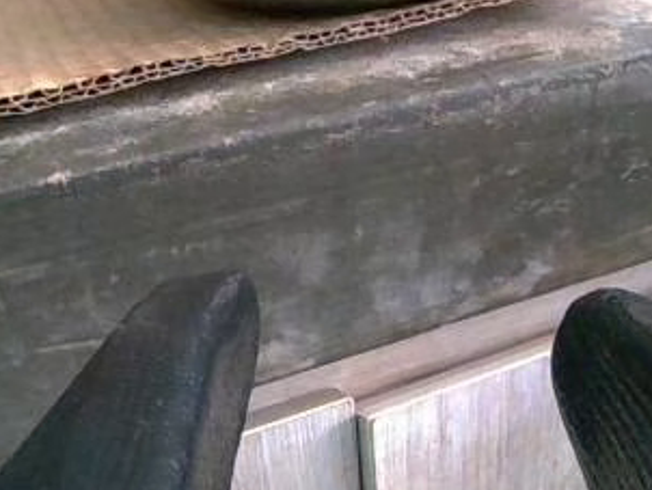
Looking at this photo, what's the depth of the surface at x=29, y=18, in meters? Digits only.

0.274

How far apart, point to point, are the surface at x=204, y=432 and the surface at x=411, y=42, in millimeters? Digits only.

190

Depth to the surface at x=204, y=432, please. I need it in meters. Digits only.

0.072

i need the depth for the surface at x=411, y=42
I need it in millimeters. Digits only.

244

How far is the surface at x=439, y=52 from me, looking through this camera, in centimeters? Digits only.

23.5

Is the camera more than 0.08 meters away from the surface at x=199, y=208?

yes

